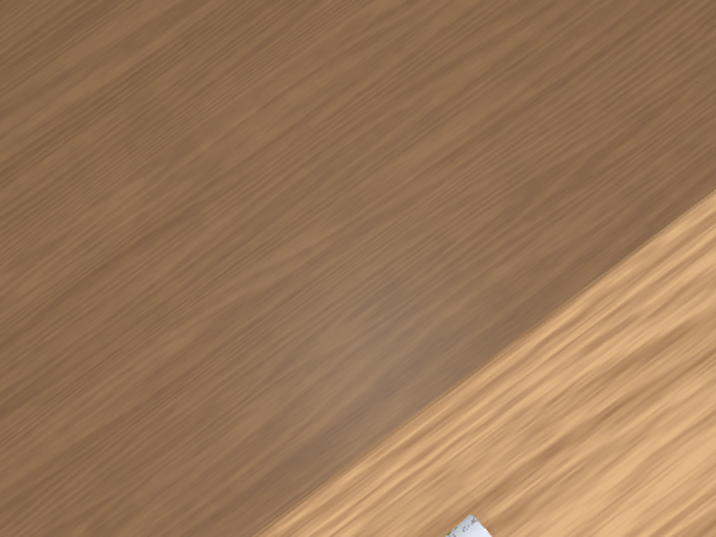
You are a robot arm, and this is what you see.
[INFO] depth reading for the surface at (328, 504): 14.0 inches
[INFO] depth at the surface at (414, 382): 38.6 inches
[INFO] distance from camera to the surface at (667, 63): 42.7 inches
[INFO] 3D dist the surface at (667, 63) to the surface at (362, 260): 19.4 inches
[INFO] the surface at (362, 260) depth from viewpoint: 41.1 inches
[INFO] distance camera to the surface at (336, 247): 41.5 inches
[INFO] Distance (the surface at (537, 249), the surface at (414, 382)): 9.3 inches
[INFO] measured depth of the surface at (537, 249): 40.2 inches
